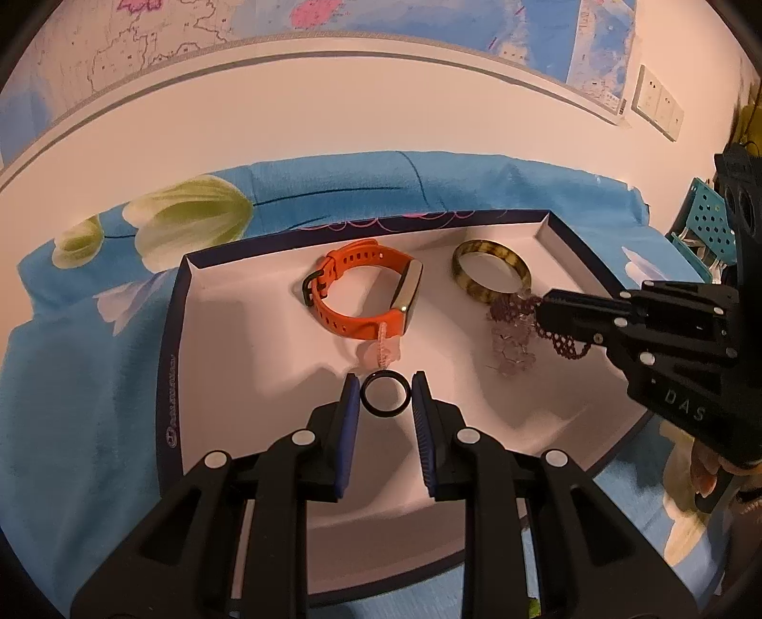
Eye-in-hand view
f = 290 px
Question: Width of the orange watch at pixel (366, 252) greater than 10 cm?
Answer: no

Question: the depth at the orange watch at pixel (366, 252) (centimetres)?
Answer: 18.9 cm

